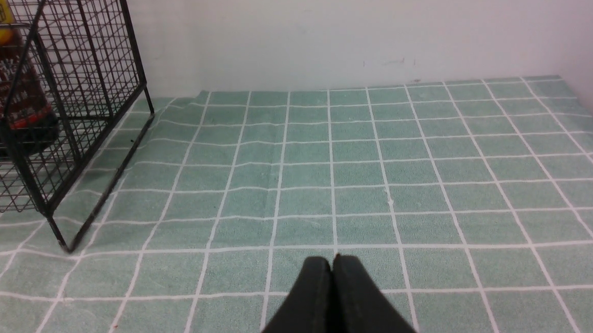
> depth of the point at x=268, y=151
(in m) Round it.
Approximately 0.52 m.
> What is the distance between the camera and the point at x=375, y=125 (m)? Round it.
Looks like 0.55 m.
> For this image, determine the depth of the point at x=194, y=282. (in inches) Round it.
It's roughly 15 in from the lens.
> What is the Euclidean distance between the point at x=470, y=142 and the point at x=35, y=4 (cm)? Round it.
~51 cm
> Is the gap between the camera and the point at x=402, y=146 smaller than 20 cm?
No
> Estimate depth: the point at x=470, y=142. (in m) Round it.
I'd estimate 0.50 m.
